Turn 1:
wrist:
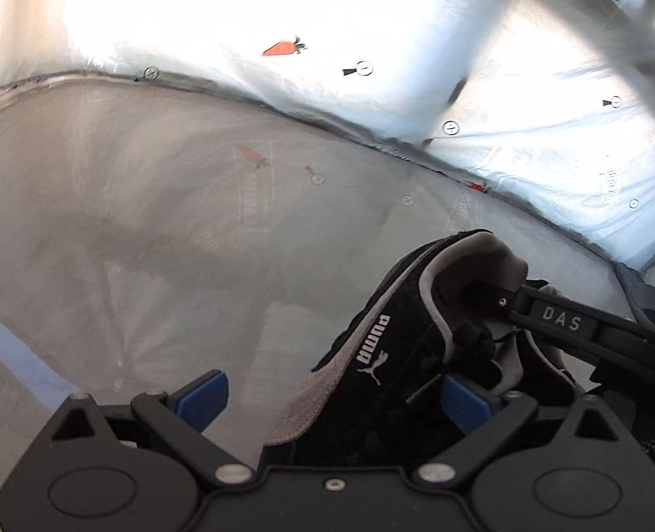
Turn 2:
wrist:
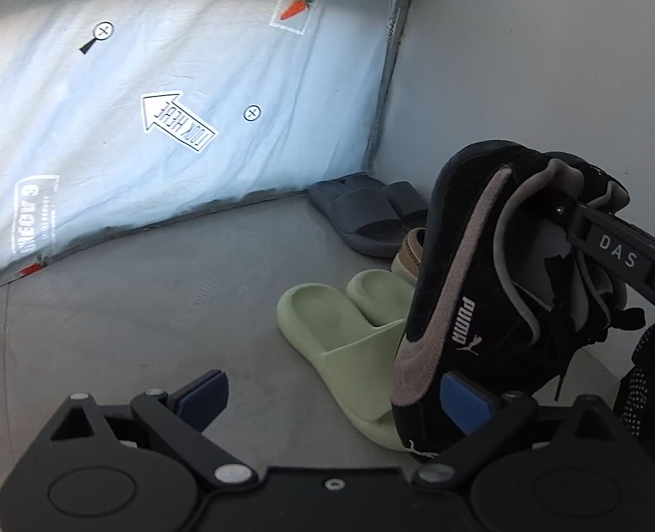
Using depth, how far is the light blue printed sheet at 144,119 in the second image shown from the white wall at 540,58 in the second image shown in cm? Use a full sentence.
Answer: Measured in 3D, the distance from the light blue printed sheet at 144,119 in the second image shown to the white wall at 540,58 in the second image shown is 62.4 cm.
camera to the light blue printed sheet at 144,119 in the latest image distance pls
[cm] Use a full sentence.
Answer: The photo places the light blue printed sheet at 144,119 in the latest image at a depth of 42.4 cm.
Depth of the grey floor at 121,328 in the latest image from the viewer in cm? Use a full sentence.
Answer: The grey floor at 121,328 in the latest image has a depth from the camera of 36.3 cm.
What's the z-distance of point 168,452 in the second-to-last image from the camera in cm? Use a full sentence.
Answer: Point 168,452 in the second-to-last image lies at roughly 6.6 cm from the camera.
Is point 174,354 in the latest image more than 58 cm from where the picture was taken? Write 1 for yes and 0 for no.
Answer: 0
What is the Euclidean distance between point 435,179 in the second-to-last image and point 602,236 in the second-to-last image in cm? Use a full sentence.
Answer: The Euclidean distance from point 435,179 in the second-to-last image to point 602,236 in the second-to-last image measures 53.0 cm.
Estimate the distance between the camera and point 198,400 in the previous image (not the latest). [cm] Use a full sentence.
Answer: The photo places point 198,400 in the previous image (not the latest) at a depth of 10.8 cm.
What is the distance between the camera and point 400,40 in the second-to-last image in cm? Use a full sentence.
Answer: Relative to the camera, point 400,40 in the second-to-last image sits at a depth of 47.1 cm.
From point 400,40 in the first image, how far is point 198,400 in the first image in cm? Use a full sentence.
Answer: Point 400,40 in the first image and point 198,400 in the first image are 57.2 cm apart.
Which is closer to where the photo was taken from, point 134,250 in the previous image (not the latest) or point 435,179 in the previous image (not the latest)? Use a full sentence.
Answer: Comparing how far point 134,250 in the previous image (not the latest) and point 435,179 in the previous image (not the latest) are from the camera, the nearer is point 134,250 in the previous image (not the latest).
